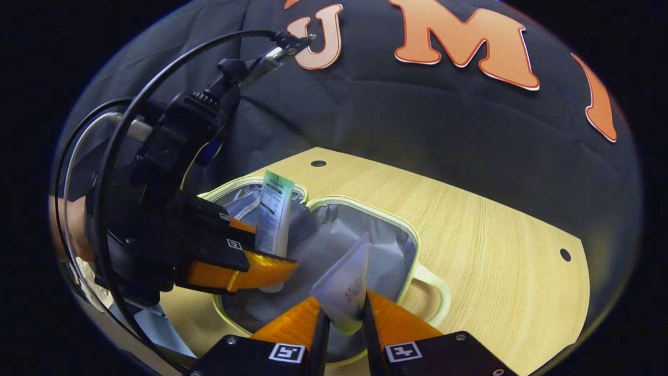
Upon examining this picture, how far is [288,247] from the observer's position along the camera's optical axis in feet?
1.040

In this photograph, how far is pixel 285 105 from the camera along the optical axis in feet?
2.449

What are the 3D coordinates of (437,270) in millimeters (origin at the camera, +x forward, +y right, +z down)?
(289, 183, 162)

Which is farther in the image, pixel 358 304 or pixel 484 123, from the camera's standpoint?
pixel 484 123

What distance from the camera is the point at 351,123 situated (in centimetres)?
62.7

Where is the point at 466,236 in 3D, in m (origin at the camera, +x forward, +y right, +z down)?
(0.351, 0.285, 0.112)

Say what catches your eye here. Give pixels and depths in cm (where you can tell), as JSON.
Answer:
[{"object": "light wooden table", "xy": [502, 250], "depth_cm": 29.6}, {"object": "small pale tube", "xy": [346, 285], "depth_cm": 9.1}, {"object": "green-topped tube", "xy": [271, 213]}, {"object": "small pale-yellow suitcase", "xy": [434, 278], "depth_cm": 23.4}]

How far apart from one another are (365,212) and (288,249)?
0.499 ft

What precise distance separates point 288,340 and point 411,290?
26.2 cm

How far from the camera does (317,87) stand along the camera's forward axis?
0.609 metres

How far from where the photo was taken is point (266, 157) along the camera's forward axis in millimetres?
885

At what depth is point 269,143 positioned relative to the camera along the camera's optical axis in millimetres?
849

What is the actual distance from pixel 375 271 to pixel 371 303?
0.674 feet

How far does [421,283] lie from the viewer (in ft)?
0.884

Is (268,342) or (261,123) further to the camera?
(261,123)

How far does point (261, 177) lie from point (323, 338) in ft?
1.404

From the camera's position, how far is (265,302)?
9.09 inches

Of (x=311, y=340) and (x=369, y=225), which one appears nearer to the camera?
(x=311, y=340)
